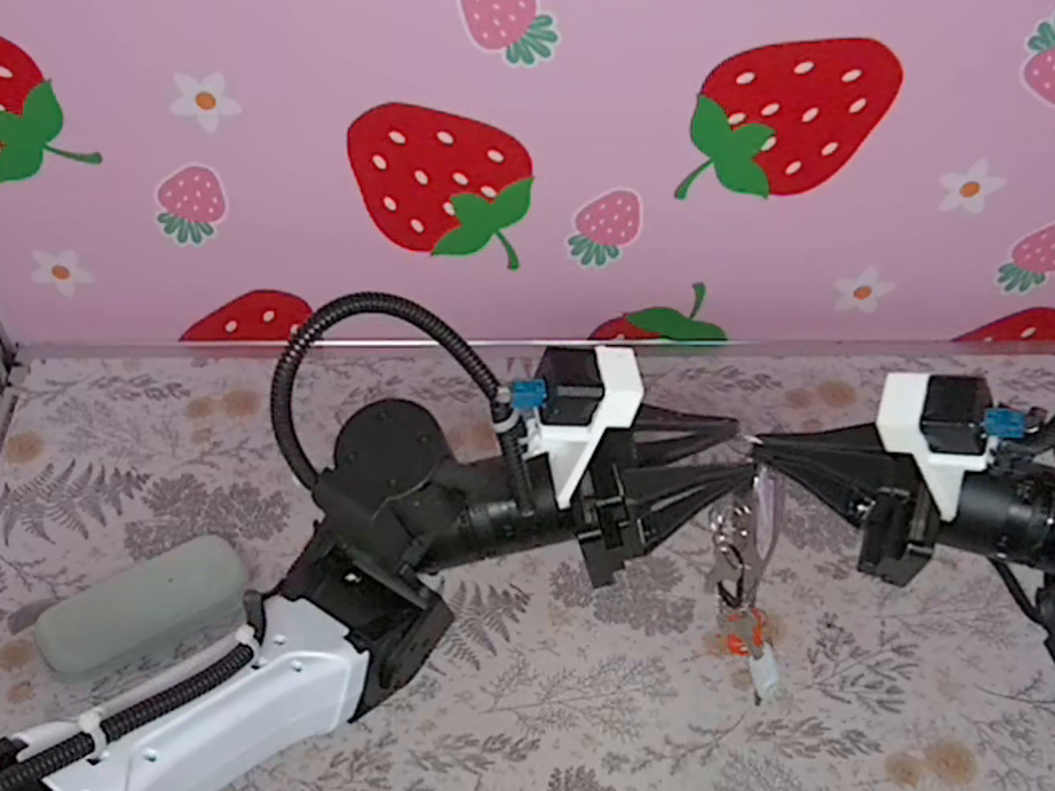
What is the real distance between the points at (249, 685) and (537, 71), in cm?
68.2
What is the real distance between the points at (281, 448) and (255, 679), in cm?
11.1
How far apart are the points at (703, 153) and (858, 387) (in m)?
0.302
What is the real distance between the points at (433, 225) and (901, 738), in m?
0.645
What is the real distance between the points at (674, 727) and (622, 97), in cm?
56.0
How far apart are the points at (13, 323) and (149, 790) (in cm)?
88.1
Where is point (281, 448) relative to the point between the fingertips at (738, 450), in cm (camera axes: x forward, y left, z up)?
-9.5, 24.0, 0.0
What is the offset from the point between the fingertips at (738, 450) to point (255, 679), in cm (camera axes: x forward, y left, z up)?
-10.1, 25.1, -11.0
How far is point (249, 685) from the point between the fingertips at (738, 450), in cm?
29.6
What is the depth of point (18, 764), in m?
0.476
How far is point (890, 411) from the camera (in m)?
0.567
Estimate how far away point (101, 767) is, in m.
0.484
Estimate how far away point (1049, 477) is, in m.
0.620
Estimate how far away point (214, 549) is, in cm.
104.7
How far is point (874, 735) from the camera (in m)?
0.967
